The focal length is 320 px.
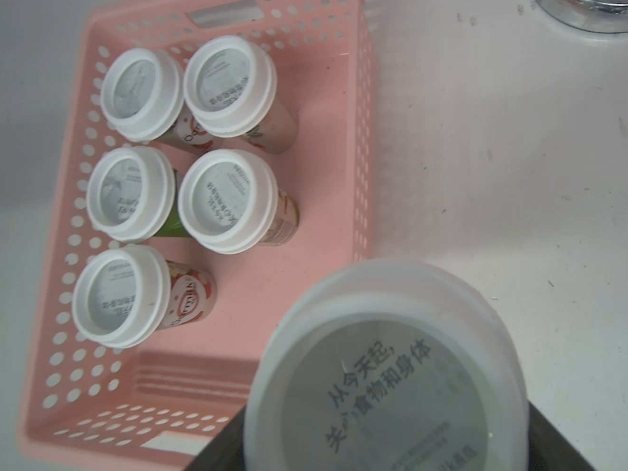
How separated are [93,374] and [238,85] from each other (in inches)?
10.52

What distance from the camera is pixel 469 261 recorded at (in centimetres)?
23.7

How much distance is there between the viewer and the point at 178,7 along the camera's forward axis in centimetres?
27.6

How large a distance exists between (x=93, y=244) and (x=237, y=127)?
0.573ft

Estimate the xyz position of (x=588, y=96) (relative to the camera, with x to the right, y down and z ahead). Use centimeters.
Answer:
(21.8, -10.4, 21.9)

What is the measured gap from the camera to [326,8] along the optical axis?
255 millimetres

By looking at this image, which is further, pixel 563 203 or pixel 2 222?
pixel 2 222

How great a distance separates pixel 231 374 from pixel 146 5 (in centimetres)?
29.8

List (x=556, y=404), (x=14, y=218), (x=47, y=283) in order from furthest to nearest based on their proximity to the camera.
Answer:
(x=14, y=218) > (x=47, y=283) > (x=556, y=404)

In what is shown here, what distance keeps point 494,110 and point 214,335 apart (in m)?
0.309

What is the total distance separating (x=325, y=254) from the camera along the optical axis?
0.281m

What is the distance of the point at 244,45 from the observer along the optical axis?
0.815ft

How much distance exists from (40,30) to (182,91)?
1.101 ft

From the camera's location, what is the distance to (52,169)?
0.421 meters

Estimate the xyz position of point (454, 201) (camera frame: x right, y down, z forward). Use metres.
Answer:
(0.117, -0.026, 0.247)

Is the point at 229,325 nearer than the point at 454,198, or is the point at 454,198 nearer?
the point at 454,198

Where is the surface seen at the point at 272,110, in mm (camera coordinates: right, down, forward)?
(-31, -95, 264)

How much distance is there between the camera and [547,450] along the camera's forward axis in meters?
0.061

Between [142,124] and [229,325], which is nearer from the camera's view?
[142,124]

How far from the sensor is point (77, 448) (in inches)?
10.00

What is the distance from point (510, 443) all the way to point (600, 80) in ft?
0.957

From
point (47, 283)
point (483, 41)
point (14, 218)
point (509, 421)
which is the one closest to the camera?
point (509, 421)

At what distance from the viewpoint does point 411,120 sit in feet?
0.884
